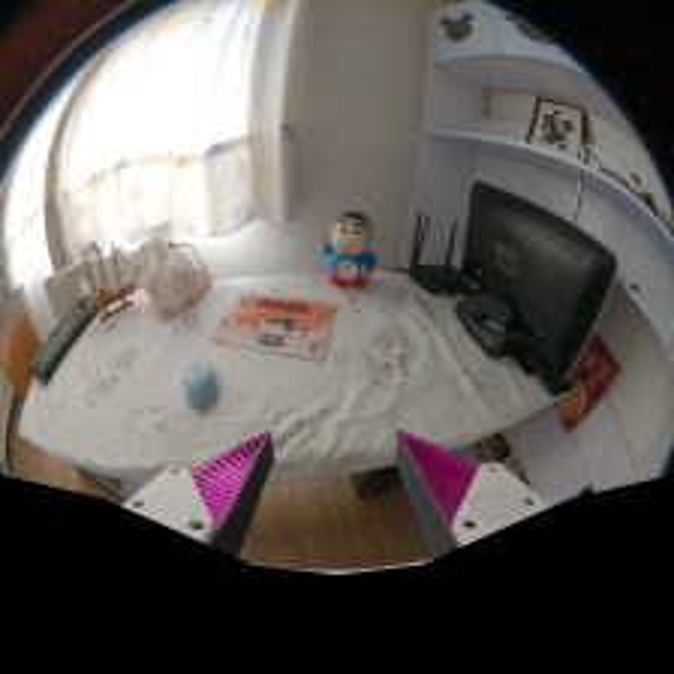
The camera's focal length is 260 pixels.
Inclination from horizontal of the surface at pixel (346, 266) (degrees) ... 89 degrees
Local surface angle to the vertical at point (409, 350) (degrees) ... 90 degrees
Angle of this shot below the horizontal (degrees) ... 40 degrees
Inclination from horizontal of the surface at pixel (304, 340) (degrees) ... 0 degrees
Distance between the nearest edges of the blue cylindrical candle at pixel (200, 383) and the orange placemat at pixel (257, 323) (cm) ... 10.3 centimetres
